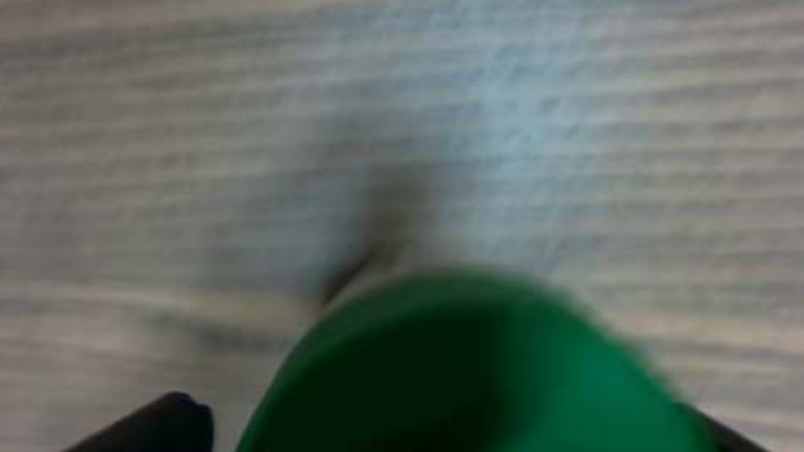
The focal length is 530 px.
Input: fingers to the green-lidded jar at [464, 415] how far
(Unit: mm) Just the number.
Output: 33
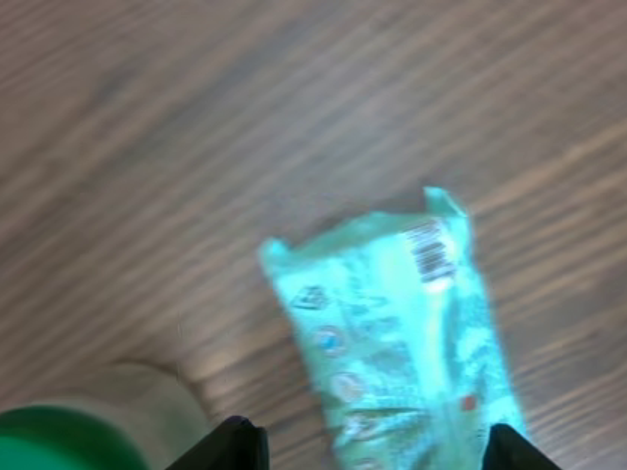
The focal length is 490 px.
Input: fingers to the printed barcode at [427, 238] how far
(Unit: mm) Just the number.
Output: 103
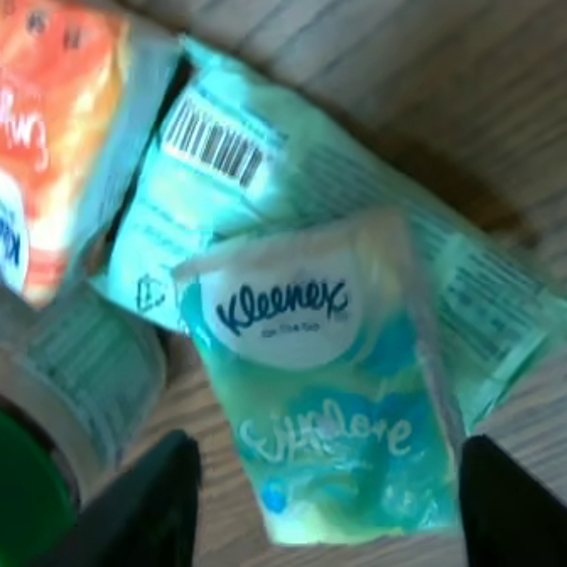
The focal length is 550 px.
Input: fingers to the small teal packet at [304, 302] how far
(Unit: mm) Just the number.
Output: 33
